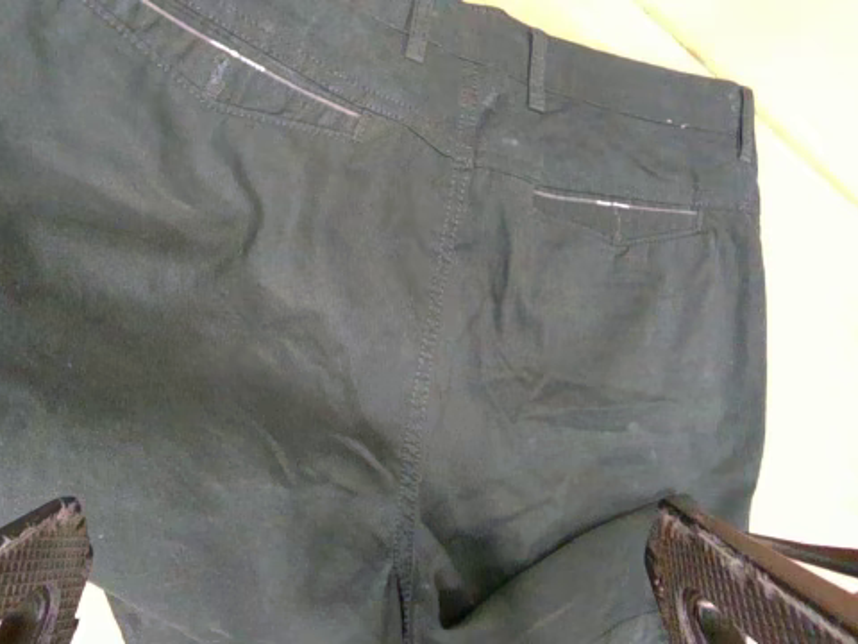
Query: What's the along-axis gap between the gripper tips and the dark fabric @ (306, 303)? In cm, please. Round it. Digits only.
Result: 19
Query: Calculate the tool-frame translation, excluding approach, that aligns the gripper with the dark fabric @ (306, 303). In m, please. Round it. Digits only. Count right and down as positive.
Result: (-0.03, 0.04)
